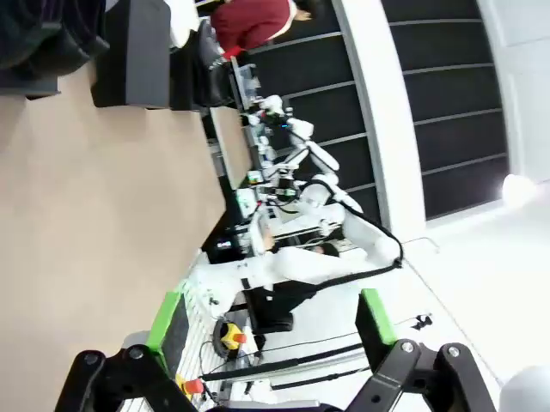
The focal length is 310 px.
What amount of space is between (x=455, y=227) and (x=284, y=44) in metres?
3.81

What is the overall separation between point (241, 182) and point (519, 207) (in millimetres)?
4535

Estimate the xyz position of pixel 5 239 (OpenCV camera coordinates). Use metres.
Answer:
(-0.273, 0.029, 0.230)

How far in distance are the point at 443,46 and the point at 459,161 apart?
182.0cm

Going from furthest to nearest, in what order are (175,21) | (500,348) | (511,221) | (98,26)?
1. (511,221)
2. (500,348)
3. (175,21)
4. (98,26)

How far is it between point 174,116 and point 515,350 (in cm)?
307.7

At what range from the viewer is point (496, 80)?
3783 mm

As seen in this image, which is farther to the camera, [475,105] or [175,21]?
[475,105]

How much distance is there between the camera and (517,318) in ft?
7.42

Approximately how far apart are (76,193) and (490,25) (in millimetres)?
5533

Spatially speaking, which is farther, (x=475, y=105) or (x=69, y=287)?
(x=475, y=105)

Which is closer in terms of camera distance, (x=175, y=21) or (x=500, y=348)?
(x=175, y=21)

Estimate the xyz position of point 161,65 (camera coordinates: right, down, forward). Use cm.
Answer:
(-23.7, -30.5, 57.7)

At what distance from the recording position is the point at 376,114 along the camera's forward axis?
4.19m

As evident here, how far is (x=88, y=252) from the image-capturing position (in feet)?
1.21

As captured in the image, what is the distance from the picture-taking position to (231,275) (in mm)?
1051

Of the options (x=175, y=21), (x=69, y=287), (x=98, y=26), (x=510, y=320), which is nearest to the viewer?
(x=98, y=26)

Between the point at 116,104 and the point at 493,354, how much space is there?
10.199ft

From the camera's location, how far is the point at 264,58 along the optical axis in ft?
13.93

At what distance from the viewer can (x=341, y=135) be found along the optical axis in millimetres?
4555

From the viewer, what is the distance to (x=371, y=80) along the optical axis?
158.89 inches

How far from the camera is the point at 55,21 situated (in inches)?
5.83

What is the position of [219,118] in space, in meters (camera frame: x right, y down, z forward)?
(-0.360, -0.602, 1.961)
